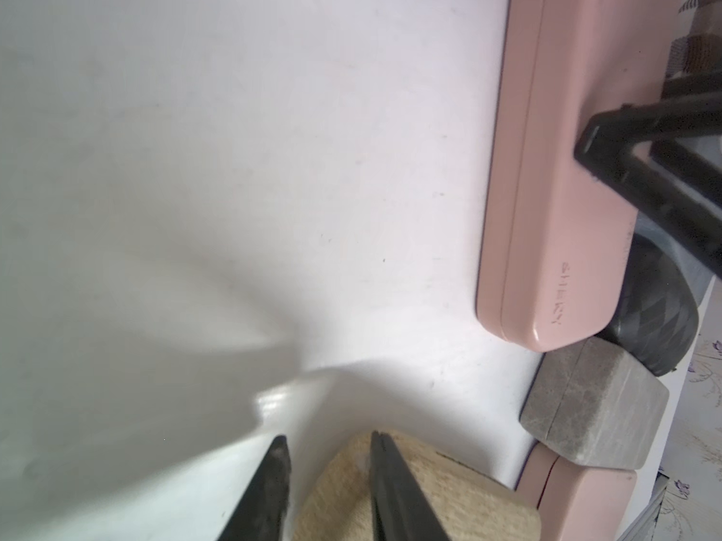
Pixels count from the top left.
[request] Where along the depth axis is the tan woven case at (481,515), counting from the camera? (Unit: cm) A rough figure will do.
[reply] 12
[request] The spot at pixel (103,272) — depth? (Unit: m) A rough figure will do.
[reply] 0.07
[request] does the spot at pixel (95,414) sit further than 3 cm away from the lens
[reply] yes
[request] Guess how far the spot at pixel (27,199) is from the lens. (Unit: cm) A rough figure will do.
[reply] 6
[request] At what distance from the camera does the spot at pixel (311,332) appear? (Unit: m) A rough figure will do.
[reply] 0.10
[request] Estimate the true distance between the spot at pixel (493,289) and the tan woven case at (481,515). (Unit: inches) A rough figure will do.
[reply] 3
